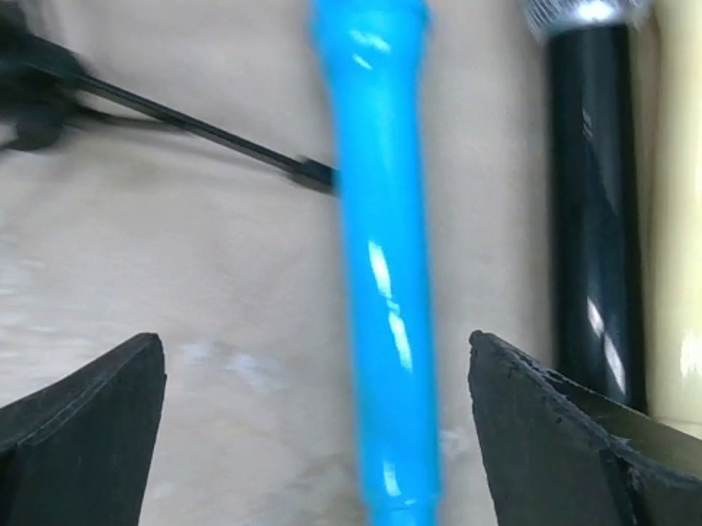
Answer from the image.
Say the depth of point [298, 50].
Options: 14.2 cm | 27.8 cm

27.8 cm

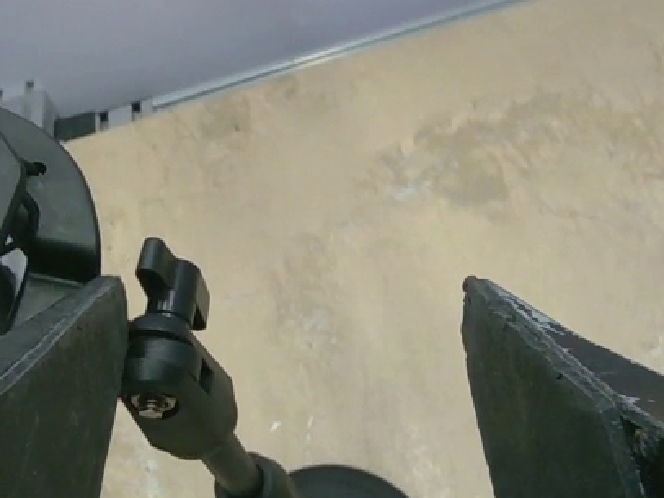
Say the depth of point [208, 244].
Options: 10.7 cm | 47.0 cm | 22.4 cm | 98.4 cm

47.0 cm

